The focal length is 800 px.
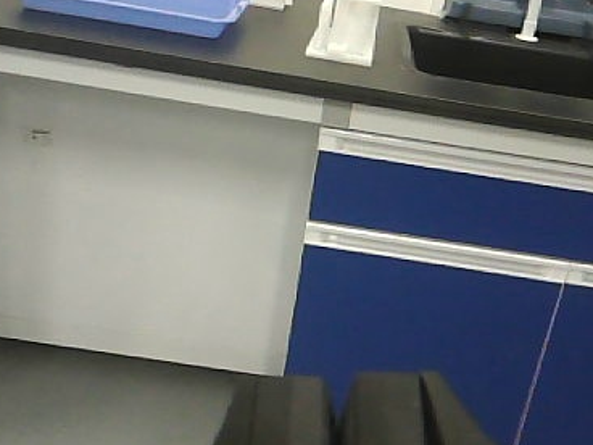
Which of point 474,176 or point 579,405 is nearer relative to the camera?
point 474,176

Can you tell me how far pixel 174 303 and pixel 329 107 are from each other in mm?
706

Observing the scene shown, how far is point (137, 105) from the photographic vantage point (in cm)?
149.2

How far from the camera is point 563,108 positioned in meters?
1.103

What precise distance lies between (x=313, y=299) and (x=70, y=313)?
67.9 cm

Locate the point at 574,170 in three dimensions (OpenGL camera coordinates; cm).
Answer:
(38.6, 7.2, -109.5)

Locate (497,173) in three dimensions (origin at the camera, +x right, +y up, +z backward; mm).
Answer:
(281, 68, -1106)

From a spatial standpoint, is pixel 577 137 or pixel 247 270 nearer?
pixel 577 137

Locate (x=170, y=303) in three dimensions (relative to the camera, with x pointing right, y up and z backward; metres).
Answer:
(-0.256, -0.168, -1.646)

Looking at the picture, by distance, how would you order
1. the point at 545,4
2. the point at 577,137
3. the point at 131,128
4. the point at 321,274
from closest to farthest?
the point at 577,137 → the point at 321,274 → the point at 131,128 → the point at 545,4

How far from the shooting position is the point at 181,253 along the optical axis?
63.04 inches

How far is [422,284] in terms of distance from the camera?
118.2 cm

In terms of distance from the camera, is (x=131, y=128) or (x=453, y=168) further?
(x=131, y=128)

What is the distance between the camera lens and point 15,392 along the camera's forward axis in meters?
1.585

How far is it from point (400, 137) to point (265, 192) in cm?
48.7

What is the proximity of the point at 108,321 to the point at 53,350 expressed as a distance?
146mm

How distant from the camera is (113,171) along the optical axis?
154.6 centimetres

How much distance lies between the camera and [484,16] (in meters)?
1.611

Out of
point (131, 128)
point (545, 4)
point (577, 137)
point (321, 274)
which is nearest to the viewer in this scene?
point (577, 137)

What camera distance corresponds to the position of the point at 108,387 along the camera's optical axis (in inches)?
64.02

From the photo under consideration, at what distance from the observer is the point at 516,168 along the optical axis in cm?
110.0

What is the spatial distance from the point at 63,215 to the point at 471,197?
0.841 meters

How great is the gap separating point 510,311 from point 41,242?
3.064 ft
